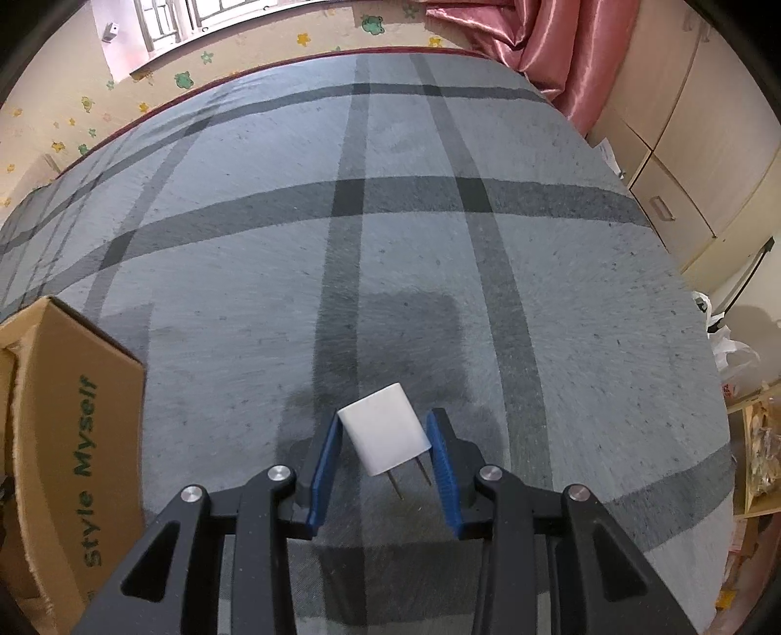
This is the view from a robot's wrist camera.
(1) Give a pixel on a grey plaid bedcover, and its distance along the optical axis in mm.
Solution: (415,243), 226 millimetres
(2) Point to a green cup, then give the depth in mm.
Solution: not in this picture
